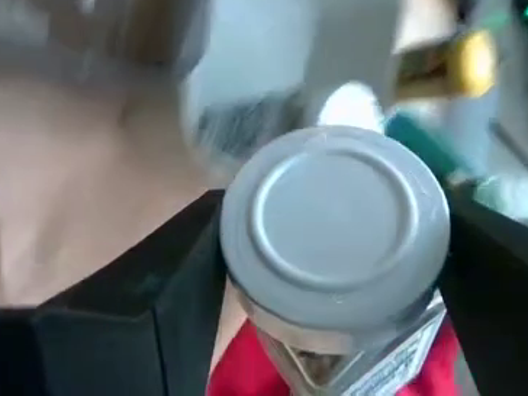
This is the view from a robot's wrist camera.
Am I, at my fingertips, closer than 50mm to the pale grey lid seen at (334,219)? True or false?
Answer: True.
